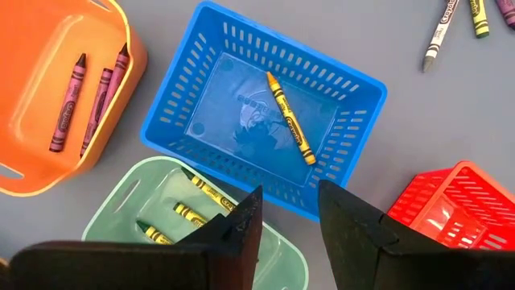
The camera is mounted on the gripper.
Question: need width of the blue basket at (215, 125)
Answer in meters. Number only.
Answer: 0.150

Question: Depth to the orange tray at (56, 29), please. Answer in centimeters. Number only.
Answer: 22.8

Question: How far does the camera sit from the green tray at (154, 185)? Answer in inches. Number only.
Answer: 9.1

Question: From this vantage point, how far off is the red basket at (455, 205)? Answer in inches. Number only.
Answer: 9.8

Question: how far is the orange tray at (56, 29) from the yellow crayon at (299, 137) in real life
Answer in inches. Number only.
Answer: 9.3

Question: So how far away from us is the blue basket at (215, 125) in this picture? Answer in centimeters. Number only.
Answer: 24.1

